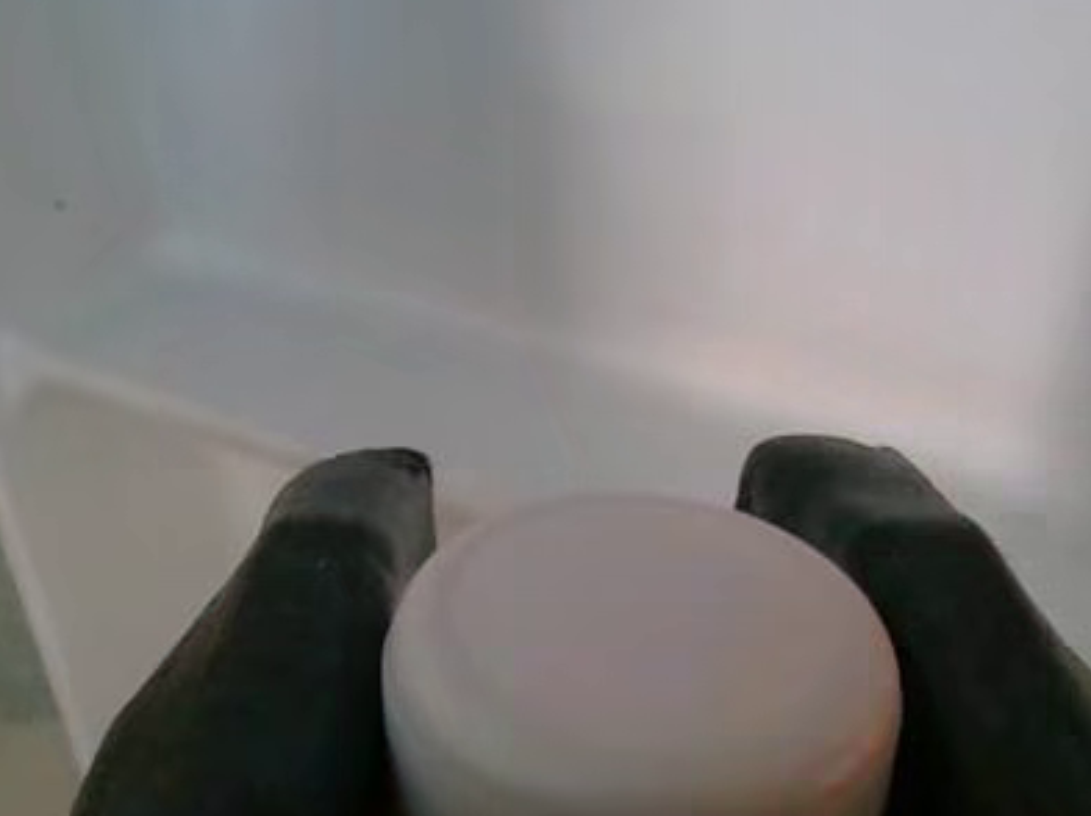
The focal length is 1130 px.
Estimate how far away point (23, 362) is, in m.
0.305
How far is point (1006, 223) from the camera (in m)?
0.197
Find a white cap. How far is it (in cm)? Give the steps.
Pixel: (645, 703)
Opposite edges: (398, 775), (886, 775)
Span in the image = 886 - 398 = 488 px
Real span ≈ 2.6 cm
Depth = focal length × real span / span in the image = 1130 × 2.6 / 488 = 6.0 cm
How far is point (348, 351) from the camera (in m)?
0.301
